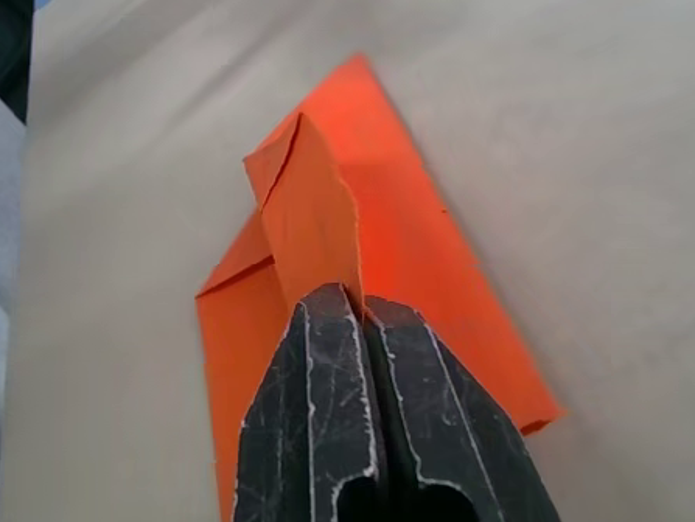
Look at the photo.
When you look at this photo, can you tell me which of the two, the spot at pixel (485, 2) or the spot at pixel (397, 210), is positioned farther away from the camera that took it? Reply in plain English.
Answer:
That's the spot at pixel (485, 2).
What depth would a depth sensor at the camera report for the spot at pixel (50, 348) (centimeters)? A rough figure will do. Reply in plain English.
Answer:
18 centimeters, roughly.
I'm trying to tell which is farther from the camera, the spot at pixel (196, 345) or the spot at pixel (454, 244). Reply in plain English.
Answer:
It would be the spot at pixel (196, 345).
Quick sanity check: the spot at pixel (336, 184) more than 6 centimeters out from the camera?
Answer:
yes
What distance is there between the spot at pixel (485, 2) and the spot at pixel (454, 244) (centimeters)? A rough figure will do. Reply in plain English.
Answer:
My estimate is 8 centimeters.
